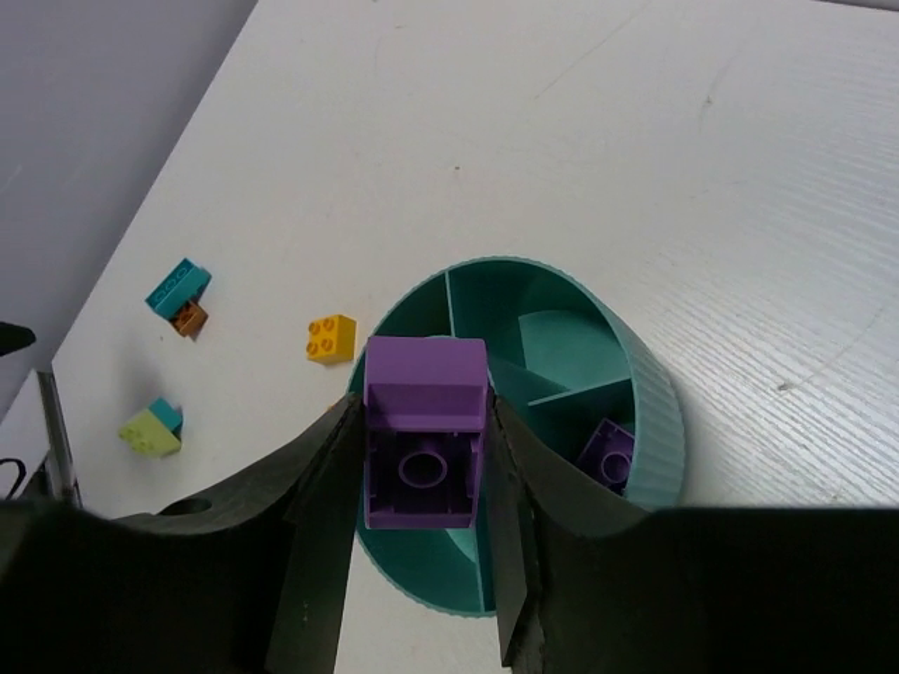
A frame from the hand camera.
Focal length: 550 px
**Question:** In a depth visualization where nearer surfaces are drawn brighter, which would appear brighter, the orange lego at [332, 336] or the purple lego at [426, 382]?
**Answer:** The purple lego

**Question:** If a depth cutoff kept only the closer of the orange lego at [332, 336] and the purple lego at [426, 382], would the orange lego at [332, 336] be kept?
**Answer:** No

